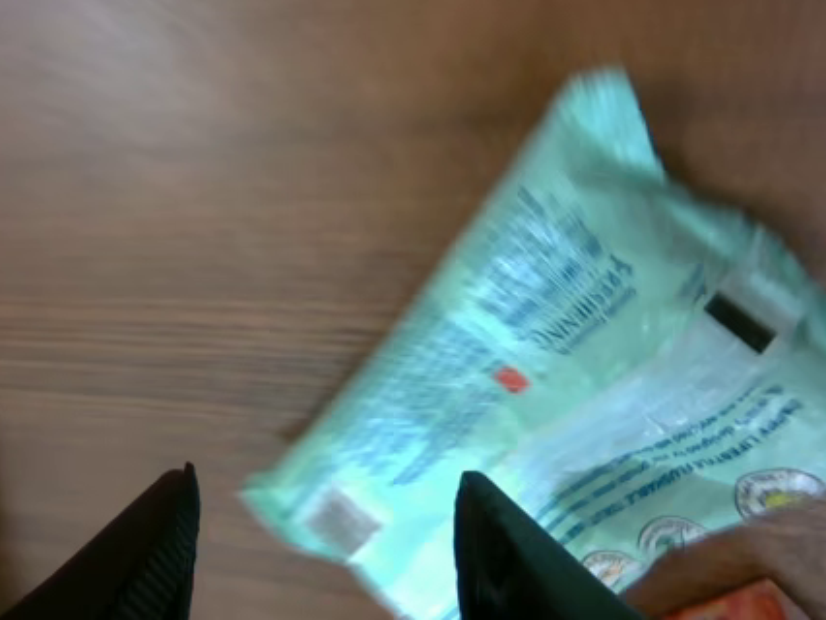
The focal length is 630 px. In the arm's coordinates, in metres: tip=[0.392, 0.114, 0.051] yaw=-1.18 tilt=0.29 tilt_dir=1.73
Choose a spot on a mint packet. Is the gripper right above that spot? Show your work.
Mint packet: pixel (623, 361)
Going straight down, the gripper lands at: (375, 380)
Gap right in the image ≈ 0.042 m
Gap up in the image ≈ 0.016 m
Image right, in the arm's axes = (cos(yaw), sin(yaw)) = (cos(-1.18), sin(-1.18)) = (0.381, -0.925)
Image up, in the arm's axes = (-sin(yaw), cos(yaw)) = (0.925, 0.381)
Move = gap right · image right + gap up · image up = 0.042 · (0.381, -0.925) + 0.016 · (0.925, 0.381) = (0.031, -0.033) m
Target = tip + move = (0.392, 0.114) + (0.031, -0.033) = (0.423, 0.081) m
Distance to move = √(0.031² + (-0.033)²) = 0.045 m
Lined up (within 0.02 m)? 0.045 ≥ 0.02, so no
